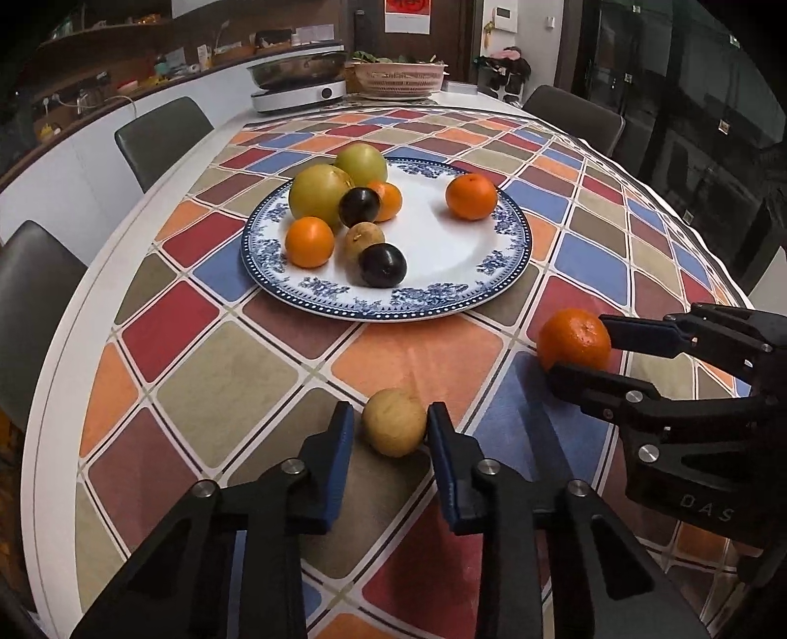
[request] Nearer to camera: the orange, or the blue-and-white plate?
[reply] orange
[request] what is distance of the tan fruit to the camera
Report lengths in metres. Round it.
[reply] 0.11
